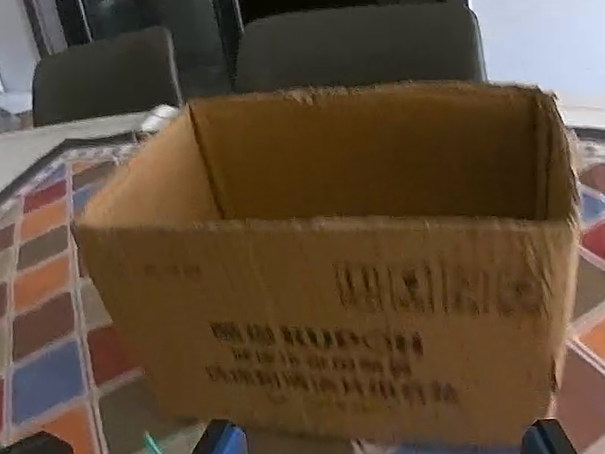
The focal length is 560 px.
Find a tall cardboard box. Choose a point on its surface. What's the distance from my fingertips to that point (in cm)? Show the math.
Where the fingertips would meet: at (387, 432), depth ≈ 12.9 cm
Tall cardboard box: at (327, 261), depth ≈ 21.7 cm
Ahead = object depth - fingertip depth = 21.7 - 12.9 = 8.8 cm
Right of the fingertips ≈ -2.3 cm
Down from the fingertips ≈ -4.3 cm
Distance = √(ahead² + right² + down²) = √(8.8² + (-2.3)² + (-4.3)²) = 10.1 cm
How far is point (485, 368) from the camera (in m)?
0.242
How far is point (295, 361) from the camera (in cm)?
26.3
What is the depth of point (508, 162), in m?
0.328
